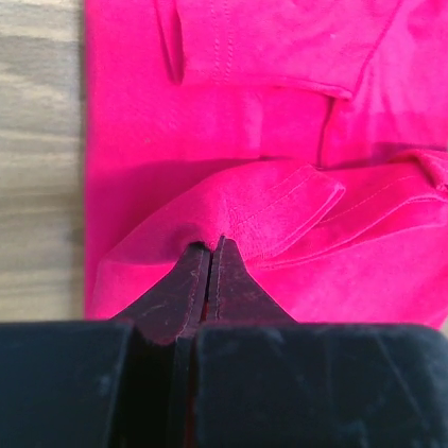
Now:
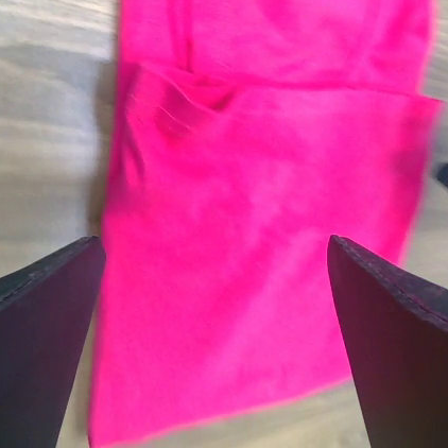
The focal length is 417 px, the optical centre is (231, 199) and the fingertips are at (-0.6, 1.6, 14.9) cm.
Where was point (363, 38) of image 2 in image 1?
[399, 2]
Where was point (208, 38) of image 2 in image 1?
[201, 10]
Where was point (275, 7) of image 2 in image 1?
out of view
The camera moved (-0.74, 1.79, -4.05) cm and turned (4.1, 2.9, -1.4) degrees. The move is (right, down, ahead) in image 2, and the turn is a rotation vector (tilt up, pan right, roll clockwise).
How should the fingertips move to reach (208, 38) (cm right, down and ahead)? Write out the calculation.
In image 1: (201, 10)
Lens distortion: small
Without the rotation = (201, 10) rotated by (-4.1, -2.9, 1.4) degrees = (185, 43)
Disparity in x = 185 − 208 = -23 px
Pixels from centre = 185 − 231 = -46 px
Depth = (focal length × move right − pixels from centre × move ahead) / disparity = (417 × (-0.74) − (-46) × (-4.05)) / (-23) = (-308.58 − 186.3) / (-23) = -494.88 / (-23) = 21.5 cm
Right of the camera = (x − centre x) × depth / focal length = (208 − 231) × 21.5 / 417 = -1.2 cm
Down from the camera = (y − centre y) × depth / focal length = (38 − 199) × 21.5 / 417 = -8.3 cm
From the fingertips = (right, down, depth) − fingertips = (-1.2, -8.3, 21.5) − (-0.6, 1.6, 14.9) = (-0.6, -9.9, 6.6) cm
Would closing now pinch that exact spot? no
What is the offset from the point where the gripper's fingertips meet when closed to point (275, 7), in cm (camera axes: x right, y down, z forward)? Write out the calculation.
In image 1: out of view, so can't triangulate
Estimated depth ≈ 23.3 cm
Right of the camera = (x − centre x) × depth / focal length = (275 − 231) × 23.3 / 417 = 2.5 cm
Down from the camera = (y − centre y) × depth / focal length = (7 − 199) × 23.3 / 417 = -10.7 cm
From the fingertips = (right, down, depth) − fingertips = (2.5, -10.7, 23.3) − (-0.6, 1.6, 14.9) = (3.1, -12.3, 8.4) cm
Would closing now pinch that exact spot? no
